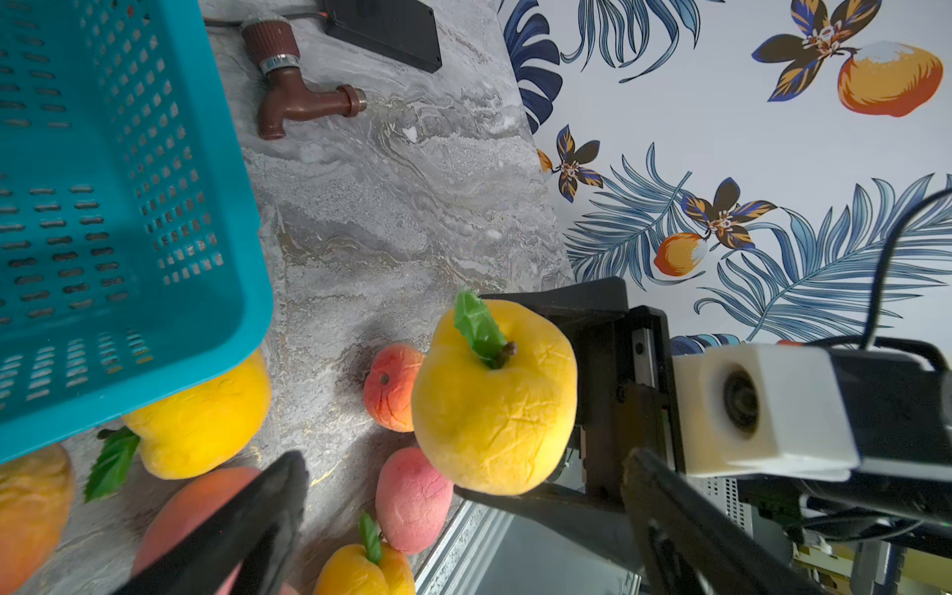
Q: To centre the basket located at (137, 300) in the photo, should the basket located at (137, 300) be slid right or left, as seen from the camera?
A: Right.
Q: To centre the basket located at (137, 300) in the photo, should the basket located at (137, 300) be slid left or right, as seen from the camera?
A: Right.
